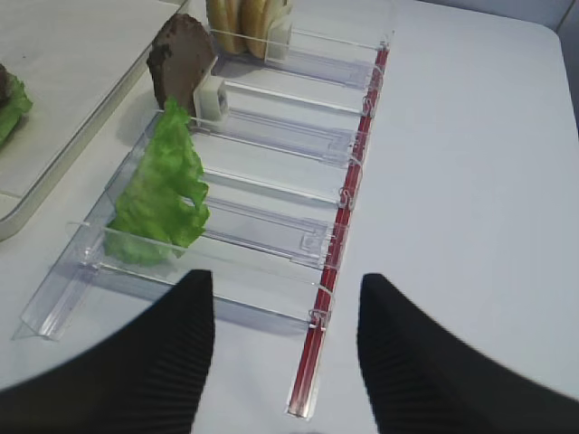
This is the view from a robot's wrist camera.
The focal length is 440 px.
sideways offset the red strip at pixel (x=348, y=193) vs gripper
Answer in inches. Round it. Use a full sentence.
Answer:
Laterally, the red strip at pixel (x=348, y=193) lies away from the gripper tips by 2 inches right.
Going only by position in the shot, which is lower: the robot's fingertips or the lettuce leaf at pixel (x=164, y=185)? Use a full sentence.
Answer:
In the shot, the robot's fingertips appear lower than the lettuce leaf at pixel (x=164, y=185).
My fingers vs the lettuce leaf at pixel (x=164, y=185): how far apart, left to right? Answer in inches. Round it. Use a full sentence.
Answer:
The sideways correction needed to align the end effector with the lettuce leaf at pixel (x=164, y=185) is 3 inches left.
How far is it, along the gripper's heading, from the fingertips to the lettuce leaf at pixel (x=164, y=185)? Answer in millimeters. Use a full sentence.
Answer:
Looking down the gripper's axis, the fingertips are behind the lettuce leaf at pixel (x=164, y=185) by 162 millimeters.
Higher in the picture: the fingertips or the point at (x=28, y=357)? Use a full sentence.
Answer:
In the picture, the fingertips appear higher than the point at (x=28, y=357).
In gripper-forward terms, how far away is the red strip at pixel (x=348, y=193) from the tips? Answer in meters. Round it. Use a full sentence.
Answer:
Along the gripper's pointing direction, the red strip at pixel (x=348, y=193) lies ahead of the fingertips by 0.24 meters.
